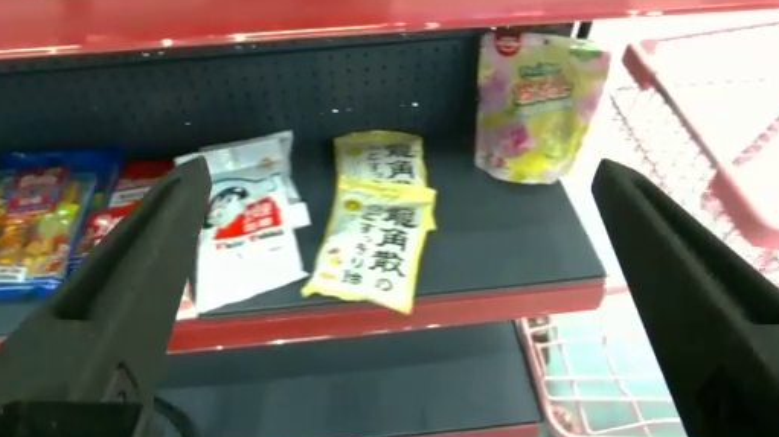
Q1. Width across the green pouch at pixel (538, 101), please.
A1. ~15.5 centimeters

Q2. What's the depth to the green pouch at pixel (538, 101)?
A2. ~66.9 centimeters

